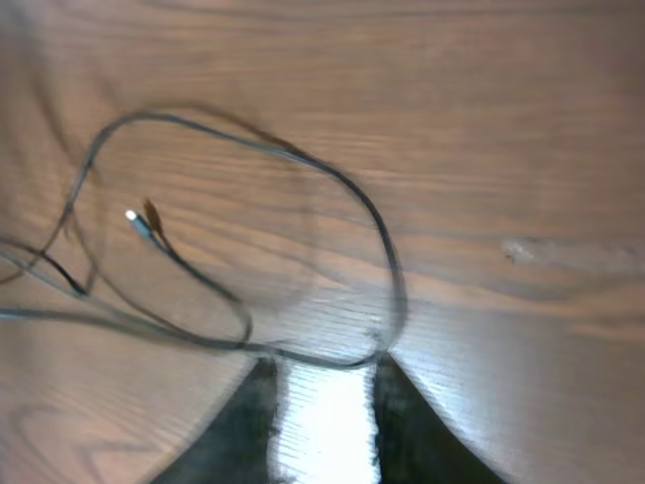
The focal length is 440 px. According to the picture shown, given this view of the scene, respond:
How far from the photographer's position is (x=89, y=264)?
42.8cm

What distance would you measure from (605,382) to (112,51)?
47.9 cm

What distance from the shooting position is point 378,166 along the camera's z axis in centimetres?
31.3

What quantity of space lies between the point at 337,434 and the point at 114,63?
1.269ft

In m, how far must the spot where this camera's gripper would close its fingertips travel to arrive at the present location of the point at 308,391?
0.26

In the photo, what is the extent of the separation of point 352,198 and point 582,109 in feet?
0.51

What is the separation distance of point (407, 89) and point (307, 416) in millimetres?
255

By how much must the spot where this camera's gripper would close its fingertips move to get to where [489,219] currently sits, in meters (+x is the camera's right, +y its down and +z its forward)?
(0.111, -0.049, 0.191)

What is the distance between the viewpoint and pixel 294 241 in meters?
0.34

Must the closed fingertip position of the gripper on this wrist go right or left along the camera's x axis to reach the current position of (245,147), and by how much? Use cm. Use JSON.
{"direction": "left", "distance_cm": 6.1}

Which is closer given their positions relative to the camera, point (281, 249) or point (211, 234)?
point (281, 249)

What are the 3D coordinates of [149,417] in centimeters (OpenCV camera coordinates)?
(-16.2, 16.4, 40.4)

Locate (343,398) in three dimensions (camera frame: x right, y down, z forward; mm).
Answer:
(15, 118, 328)

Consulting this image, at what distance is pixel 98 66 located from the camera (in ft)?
1.37

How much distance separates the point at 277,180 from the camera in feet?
1.13

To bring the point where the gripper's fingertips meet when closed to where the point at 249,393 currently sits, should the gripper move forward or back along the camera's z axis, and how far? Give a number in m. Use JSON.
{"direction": "back", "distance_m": 0.018}

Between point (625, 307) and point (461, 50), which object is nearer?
point (625, 307)

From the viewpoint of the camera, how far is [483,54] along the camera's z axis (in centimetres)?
28.4

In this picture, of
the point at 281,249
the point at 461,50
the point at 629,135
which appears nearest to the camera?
the point at 629,135

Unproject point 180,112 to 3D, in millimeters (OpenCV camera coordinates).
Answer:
(-125, -114, 379)

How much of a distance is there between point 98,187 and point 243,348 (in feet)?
0.71

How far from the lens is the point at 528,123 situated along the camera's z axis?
27.5 cm

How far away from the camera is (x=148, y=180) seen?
1.298ft

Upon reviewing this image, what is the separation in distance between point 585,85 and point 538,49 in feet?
0.12

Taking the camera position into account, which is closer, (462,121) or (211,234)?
(462,121)

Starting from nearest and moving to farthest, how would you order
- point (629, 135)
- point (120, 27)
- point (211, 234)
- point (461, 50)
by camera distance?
1. point (629, 135)
2. point (461, 50)
3. point (211, 234)
4. point (120, 27)

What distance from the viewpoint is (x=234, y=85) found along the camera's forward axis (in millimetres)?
358
